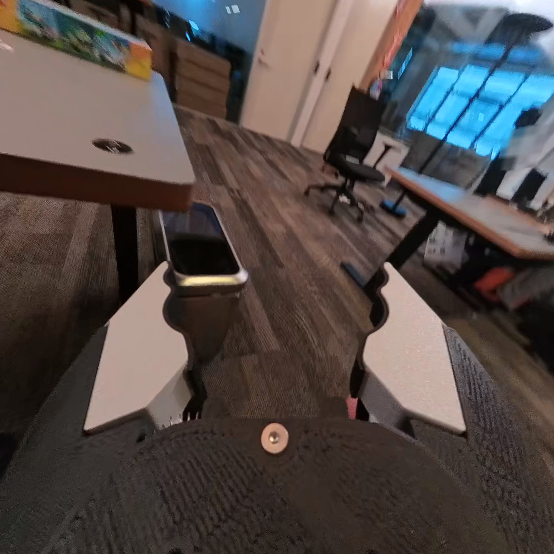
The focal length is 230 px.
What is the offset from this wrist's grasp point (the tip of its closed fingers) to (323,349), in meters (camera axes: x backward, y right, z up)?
(-0.874, 0.204, -0.333)

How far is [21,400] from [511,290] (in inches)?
114.26

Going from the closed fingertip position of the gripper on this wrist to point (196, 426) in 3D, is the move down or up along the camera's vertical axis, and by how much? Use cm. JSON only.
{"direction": "down", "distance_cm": 4.7}

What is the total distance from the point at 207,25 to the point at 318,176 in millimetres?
2333

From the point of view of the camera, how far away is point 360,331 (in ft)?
3.927

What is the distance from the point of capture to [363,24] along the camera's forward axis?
136.94 inches

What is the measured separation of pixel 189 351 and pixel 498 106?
6855mm

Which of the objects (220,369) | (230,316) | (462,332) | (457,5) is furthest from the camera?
(457,5)

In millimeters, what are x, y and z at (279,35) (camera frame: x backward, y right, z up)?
(-3255, 38, 3376)

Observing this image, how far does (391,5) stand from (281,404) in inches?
214.92

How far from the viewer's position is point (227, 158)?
8.126ft

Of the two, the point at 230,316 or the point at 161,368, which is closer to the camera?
the point at 161,368

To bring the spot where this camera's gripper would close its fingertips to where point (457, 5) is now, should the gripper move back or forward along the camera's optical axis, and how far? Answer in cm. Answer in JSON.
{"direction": "forward", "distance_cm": 311.3}

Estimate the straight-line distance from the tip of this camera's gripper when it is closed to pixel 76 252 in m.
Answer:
1.151

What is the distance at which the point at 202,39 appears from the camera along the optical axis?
3.029 metres

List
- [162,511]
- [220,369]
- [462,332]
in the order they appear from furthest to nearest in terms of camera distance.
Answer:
[462,332]
[220,369]
[162,511]

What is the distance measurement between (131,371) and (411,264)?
237.2 cm

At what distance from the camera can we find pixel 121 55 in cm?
51.7

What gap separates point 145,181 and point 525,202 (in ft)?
8.463

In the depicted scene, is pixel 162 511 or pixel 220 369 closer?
pixel 162 511

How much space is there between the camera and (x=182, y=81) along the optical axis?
3.229m

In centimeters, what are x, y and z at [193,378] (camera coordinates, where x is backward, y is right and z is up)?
(-7.2, -2.6, -3.2)

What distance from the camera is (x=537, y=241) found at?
3.524ft

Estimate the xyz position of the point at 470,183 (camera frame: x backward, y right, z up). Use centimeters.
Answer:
(-491.3, 409.0, 197.9)

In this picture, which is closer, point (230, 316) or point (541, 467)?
point (541, 467)

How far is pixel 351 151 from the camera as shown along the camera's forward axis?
2.407 metres

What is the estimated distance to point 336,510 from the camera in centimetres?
4.1
